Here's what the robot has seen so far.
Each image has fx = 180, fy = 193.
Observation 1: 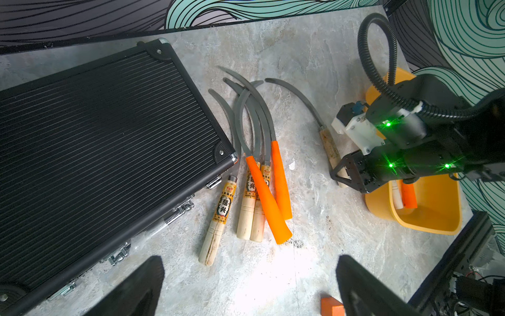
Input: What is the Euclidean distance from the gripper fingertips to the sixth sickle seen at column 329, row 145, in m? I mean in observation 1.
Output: 0.361 m
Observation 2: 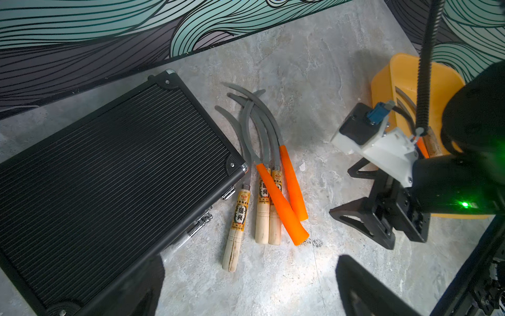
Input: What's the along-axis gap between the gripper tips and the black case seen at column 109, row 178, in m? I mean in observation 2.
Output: 0.141 m
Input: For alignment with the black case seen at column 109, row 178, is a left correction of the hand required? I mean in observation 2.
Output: Yep
